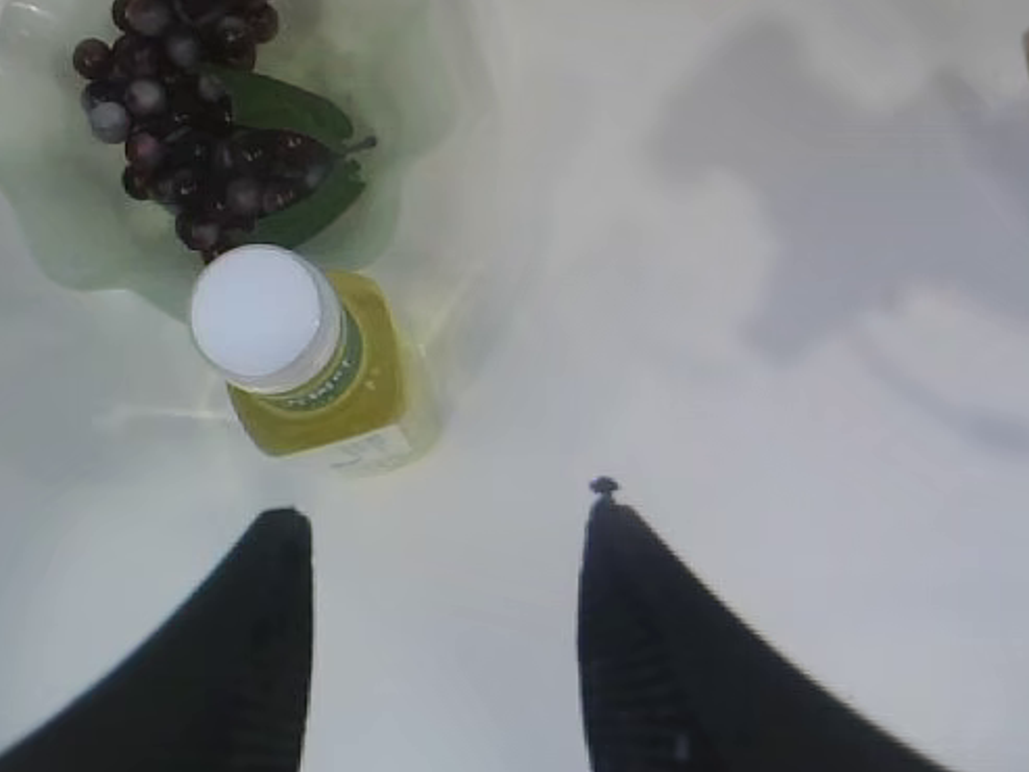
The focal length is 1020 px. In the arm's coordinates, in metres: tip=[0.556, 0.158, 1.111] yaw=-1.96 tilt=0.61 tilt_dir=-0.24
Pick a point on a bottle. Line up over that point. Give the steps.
Bottle: pixel (322, 374)
Spot straight below the gripper: (512, 566)
Offset right in the image ≈ -0.051 m
Offset up in the image ≈ 0.056 m
Image right, in the arm's axes = (cos(yaw), sin(yaw)) = (cos(-1.96), sin(-1.96)) = (-0.379, -0.925)
Image up, in the arm's axes = (-sin(yaw), cos(yaw)) = (0.925, -0.379)
Move = offset right × image right + offset up × image up = -0.051 × (-0.379, -0.925) + 0.056 × (0.925, -0.379) = (0.071, 0.026) m
Target = tip + move = (0.556, 0.158) + (0.071, 0.026) = (0.627, 0.184) m
Length of the move = √(0.071² + 0.026²) = 0.076 m
Already lined up (within 0.02 m)? 0.076 ≥ 0.02, so no
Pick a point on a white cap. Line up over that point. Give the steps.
White cap: pixel (266, 314)
Spot straight below the gripper: (512, 566)
Offset right in the image ≈ -0.063 m
Offset up in the image ≈ 0.068 m
Image right, in the arm's axes = (cos(yaw), sin(yaw)) = (cos(-1.96), sin(-1.96)) = (-0.379, -0.925)
Image up, in the arm's axes = (-sin(yaw), cos(yaw)) = (0.925, -0.379)
Move = offset right × image right + offset up × image up = -0.063 × (-0.379, -0.925) + 0.068 × (0.925, -0.379) = (0.087, 0.033) m
Target = tip + move = (0.556, 0.158) + (0.087, 0.033) = (0.643, 0.191) m
Length of the move = √(0.087² + 0.033²) = 0.093 m
Already lined up (within 0.02 m)? 0.093 ≥ 0.02, so no
